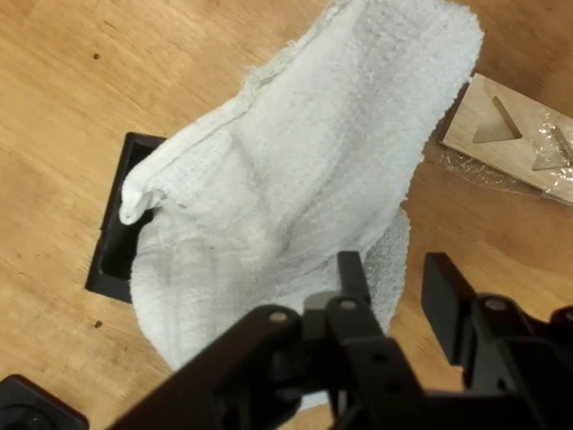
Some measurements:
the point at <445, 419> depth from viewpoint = 8.0 cm
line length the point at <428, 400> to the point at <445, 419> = 0.5 cm
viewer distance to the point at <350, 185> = 17.9 cm
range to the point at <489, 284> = 36.6 cm
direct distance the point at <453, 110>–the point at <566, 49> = 9.6 cm
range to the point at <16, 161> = 35.9 cm
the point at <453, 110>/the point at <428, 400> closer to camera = the point at <428, 400>
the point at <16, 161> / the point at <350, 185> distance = 28.5 cm
